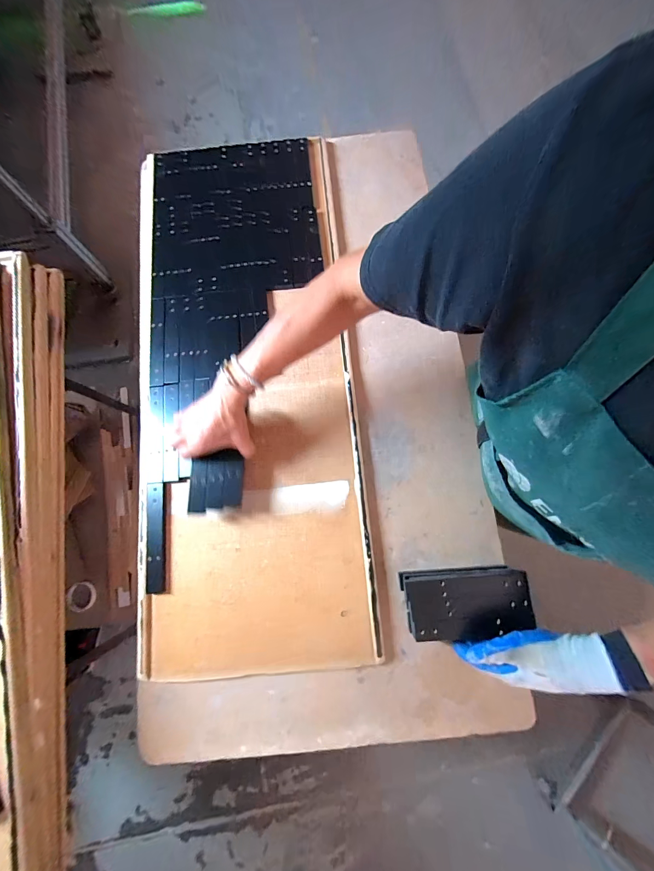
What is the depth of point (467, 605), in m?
0.492
